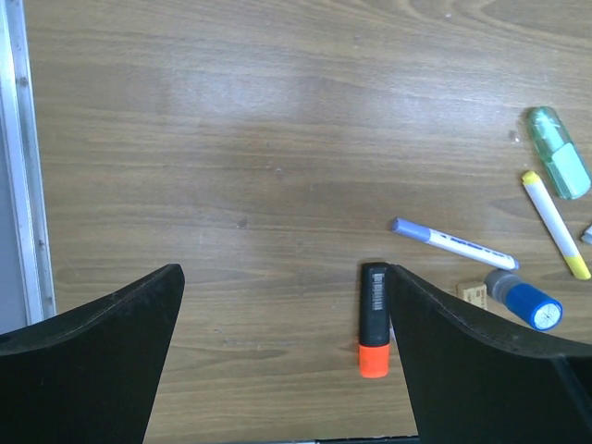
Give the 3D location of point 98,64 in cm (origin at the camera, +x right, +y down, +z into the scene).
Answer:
(-13.7, -11.1, 24.5)

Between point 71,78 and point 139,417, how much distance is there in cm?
23.5

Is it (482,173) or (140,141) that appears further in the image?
(482,173)

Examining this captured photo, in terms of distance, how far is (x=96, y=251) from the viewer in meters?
0.280

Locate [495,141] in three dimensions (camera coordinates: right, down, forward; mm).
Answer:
(161, -70, 294)

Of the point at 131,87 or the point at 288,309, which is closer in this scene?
the point at 131,87

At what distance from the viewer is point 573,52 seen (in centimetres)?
28.2

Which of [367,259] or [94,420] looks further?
[367,259]

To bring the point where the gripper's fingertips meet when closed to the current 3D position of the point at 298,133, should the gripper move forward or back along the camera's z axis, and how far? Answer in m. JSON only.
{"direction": "forward", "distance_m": 0.124}

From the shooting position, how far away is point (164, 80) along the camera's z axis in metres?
0.252

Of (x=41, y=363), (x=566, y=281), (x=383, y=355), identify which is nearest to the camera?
(x=41, y=363)

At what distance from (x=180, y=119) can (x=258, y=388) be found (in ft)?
0.797

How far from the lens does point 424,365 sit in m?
0.106

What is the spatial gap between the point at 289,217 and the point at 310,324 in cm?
9.9

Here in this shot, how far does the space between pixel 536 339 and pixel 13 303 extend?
368 mm

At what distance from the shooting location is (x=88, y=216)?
27.2 centimetres

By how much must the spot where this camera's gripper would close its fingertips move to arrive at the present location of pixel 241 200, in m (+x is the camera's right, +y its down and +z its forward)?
(-0.038, -0.039, 0.133)

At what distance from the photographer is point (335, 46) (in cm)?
26.0

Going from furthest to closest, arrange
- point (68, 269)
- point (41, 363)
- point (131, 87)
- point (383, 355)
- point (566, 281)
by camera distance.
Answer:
1. point (566, 281)
2. point (383, 355)
3. point (68, 269)
4. point (131, 87)
5. point (41, 363)

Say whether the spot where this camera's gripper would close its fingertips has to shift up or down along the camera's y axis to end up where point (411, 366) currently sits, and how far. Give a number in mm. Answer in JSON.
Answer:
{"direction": "down", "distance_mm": 27}

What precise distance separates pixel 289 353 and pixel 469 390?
0.868ft

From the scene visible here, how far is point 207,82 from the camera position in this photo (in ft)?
0.840

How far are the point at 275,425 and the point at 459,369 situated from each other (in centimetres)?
31.3

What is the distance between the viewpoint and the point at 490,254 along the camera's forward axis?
12.31 inches

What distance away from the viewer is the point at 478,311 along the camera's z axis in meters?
0.093

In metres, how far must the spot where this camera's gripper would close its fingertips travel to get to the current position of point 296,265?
0.154

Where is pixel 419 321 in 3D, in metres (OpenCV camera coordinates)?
(0.037, 0.029, 0.110)
